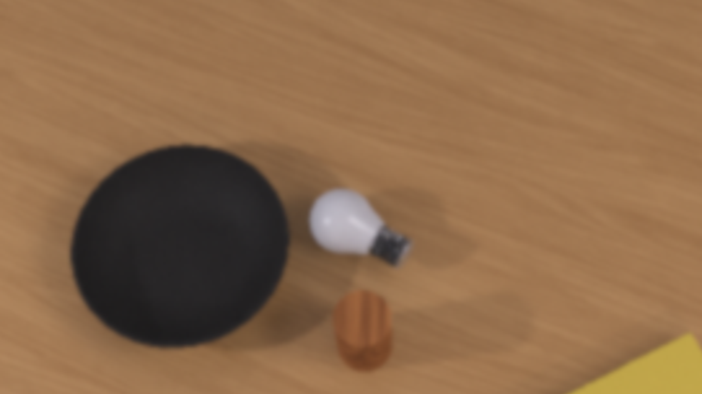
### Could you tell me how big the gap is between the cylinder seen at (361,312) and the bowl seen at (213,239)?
roughly 49 millimetres

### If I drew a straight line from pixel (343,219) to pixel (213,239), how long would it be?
roughly 108 millimetres

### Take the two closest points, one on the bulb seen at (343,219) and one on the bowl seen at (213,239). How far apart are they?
roughly 18 millimetres

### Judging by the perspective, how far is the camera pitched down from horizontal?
roughly 66°

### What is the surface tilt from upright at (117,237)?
roughly 55°

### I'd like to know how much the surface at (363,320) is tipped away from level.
roughly 0°

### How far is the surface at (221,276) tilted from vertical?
roughly 89°

